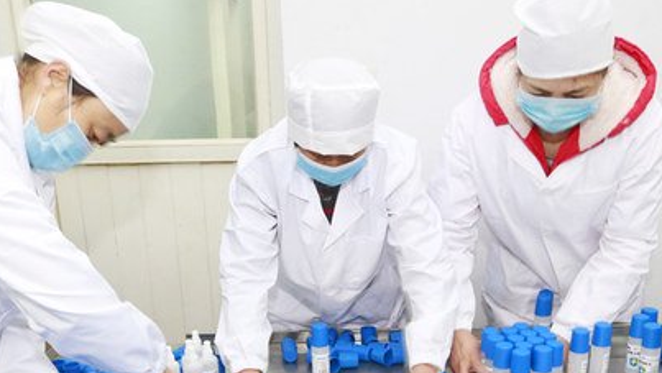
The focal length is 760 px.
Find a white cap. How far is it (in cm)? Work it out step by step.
Position in the image: (92, 56)
Opposite edges: (28, 7), (148, 99)
Span in the image = √((148 − 28)² + (99 − 7)²) = 151 px
Physical span ≈ 24.0 cm
Distance = focal length × physical span / span in the image = 760 × 24.0 / 151 = 120.8 cm
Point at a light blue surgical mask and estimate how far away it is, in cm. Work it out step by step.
Position in the image: (56, 142)
Opposite edges: (46, 170), (73, 81)
Span in the image = √((73 − 46)² + (170 − 81)²) = 93 px
Physical span ≈ 15.3 cm
Distance = focal length × physical span / span in the image = 760 × 15.3 / 93 = 125.0 cm
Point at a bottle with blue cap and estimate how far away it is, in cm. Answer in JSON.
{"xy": [488, 355], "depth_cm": 136.1}
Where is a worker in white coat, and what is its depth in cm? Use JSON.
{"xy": [332, 239], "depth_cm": 161.2}
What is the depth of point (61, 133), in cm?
123.7
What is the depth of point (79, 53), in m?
1.192
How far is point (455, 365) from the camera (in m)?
1.467
